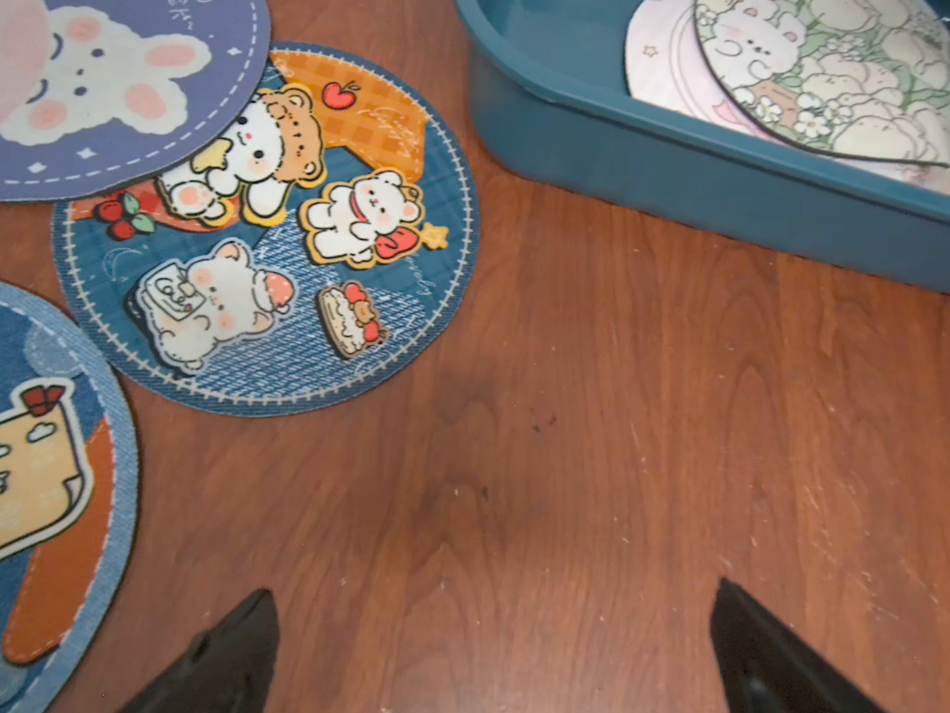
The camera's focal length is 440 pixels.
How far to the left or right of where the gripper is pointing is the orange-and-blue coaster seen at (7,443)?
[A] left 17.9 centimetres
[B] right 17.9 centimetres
[A]
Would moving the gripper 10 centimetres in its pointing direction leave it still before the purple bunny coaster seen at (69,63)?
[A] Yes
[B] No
[A]
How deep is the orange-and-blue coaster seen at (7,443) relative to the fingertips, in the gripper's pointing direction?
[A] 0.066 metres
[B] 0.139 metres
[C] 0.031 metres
[A]
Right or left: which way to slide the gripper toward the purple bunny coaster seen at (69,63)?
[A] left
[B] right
[A]
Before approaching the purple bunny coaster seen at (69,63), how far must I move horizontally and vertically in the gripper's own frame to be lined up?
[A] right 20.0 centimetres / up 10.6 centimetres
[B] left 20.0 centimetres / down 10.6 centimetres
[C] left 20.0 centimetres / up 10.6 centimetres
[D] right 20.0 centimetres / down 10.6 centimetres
[C]
